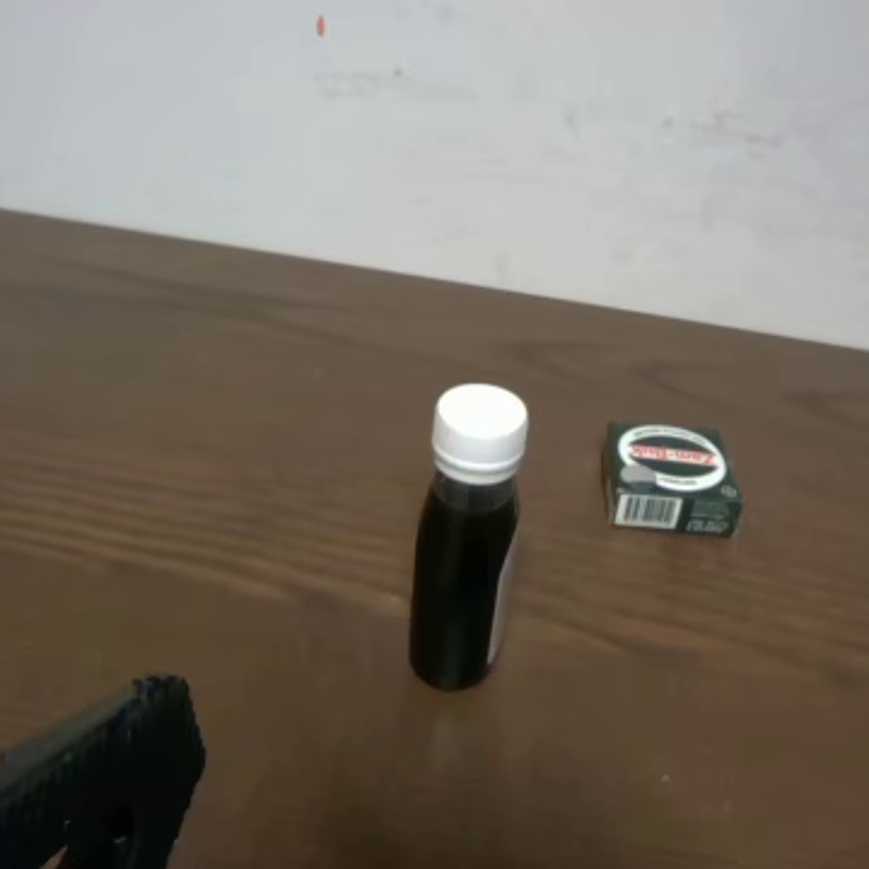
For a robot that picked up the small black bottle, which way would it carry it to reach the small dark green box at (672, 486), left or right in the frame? Right
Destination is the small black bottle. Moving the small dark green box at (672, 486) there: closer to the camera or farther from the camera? Closer
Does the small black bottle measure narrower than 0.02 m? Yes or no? No
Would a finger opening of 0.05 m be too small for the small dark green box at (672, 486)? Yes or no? Yes
